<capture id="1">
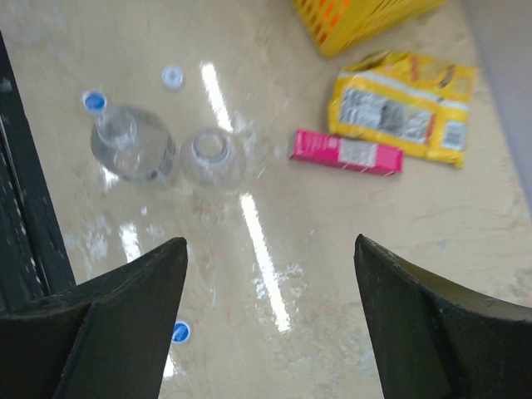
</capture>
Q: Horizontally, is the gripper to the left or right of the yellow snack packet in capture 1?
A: Left.
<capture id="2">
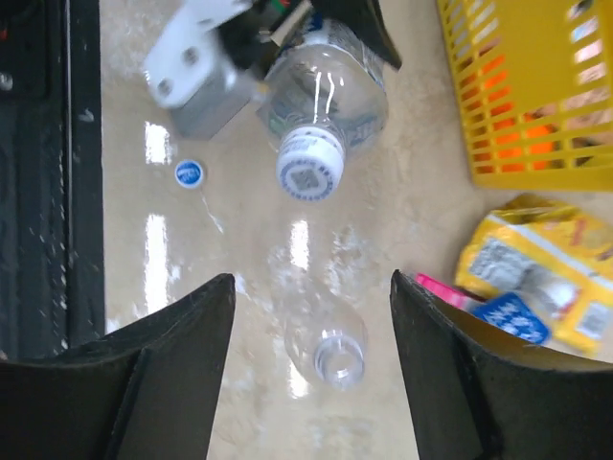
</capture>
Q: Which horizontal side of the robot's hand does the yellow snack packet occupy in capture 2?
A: Right.
